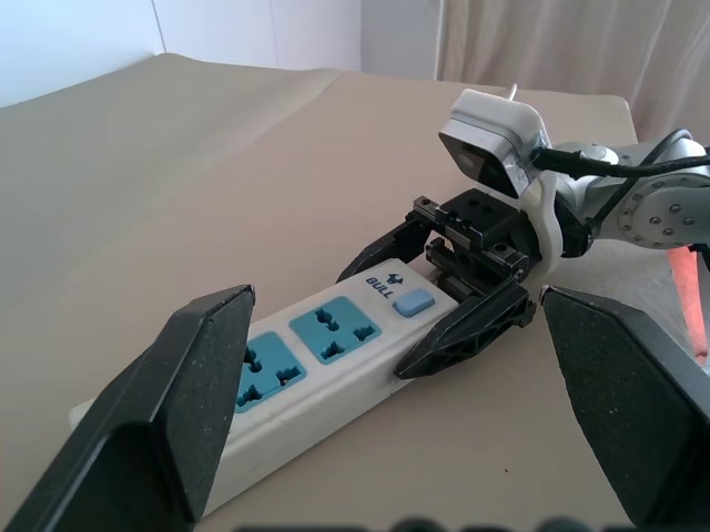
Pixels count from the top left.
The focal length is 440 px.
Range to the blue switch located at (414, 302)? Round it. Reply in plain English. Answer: Along the camera's viewing axis, the blue switch located at (414, 302) is 9 in out.
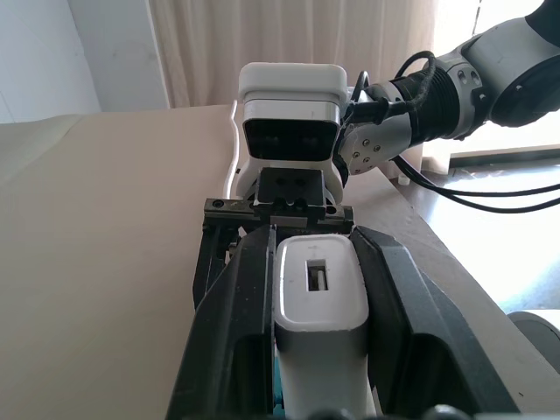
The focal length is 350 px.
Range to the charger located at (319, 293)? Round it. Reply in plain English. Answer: Along the camera's viewing axis, the charger located at (319, 293) is 3 in out.
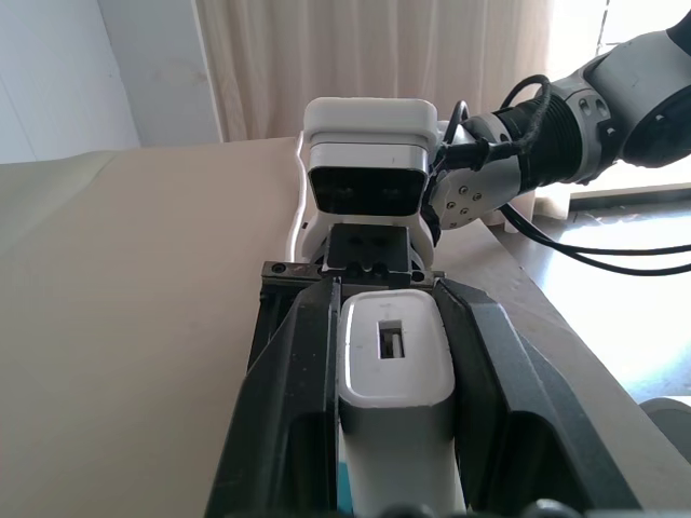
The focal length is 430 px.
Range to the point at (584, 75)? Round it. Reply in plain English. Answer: Along the camera's viewing axis, the point at (584, 75) is 11 in out.
